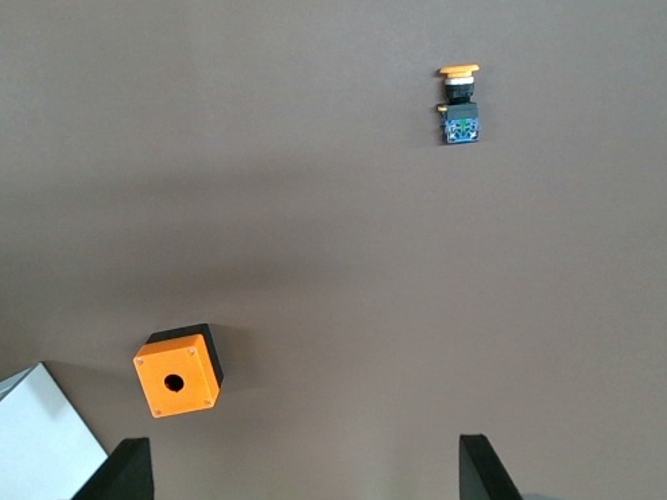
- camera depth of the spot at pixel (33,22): 52.9 cm
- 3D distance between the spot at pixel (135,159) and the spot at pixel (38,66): 13.2 cm
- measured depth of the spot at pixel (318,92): 54.7 cm
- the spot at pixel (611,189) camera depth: 57.5 cm
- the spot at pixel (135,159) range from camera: 56.7 cm
